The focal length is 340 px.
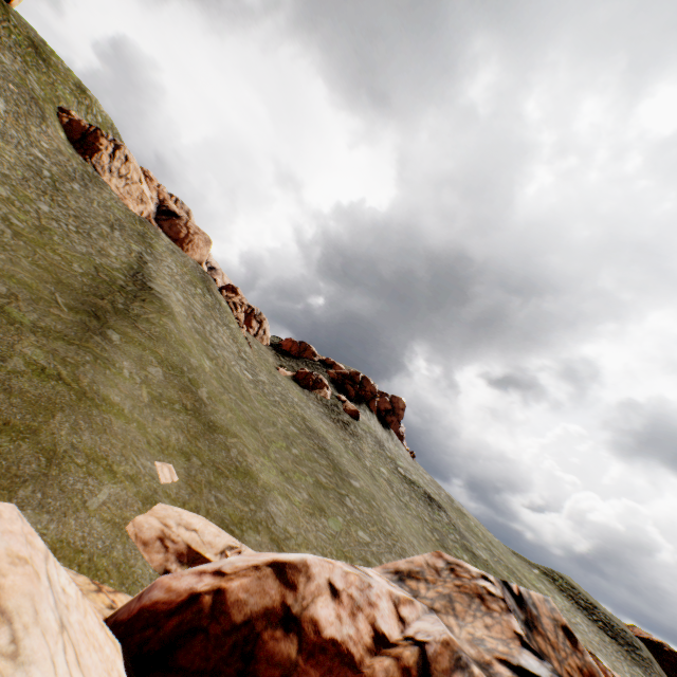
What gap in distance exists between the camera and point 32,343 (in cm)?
1273

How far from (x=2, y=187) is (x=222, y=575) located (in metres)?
29.0

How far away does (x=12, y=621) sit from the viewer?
2691mm

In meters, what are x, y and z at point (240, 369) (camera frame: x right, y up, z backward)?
(-9.76, -3.11, -33.78)

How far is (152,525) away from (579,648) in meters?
13.6

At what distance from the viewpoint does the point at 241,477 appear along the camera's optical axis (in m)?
16.5

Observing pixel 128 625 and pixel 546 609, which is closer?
pixel 128 625

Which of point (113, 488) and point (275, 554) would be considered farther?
point (113, 488)

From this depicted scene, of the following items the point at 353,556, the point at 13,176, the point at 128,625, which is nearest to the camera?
the point at 128,625

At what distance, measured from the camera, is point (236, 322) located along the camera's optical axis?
46.5m

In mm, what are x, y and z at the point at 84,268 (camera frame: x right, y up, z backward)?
(-16605, 4591, -22094)

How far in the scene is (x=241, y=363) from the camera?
120 feet

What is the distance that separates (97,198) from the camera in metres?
36.2

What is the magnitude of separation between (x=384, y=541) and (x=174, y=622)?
20.5 m

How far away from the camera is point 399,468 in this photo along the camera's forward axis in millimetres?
46906

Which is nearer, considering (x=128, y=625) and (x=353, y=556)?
(x=128, y=625)

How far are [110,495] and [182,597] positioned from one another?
6.35 m

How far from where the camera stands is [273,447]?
23.6m

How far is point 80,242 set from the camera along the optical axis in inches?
982

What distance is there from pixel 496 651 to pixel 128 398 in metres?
15.1

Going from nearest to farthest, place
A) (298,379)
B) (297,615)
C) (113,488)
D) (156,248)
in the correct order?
(297,615)
(113,488)
(156,248)
(298,379)

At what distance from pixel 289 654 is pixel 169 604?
208 cm

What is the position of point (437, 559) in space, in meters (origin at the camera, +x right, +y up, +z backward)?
(3.23, -7.20, -11.05)
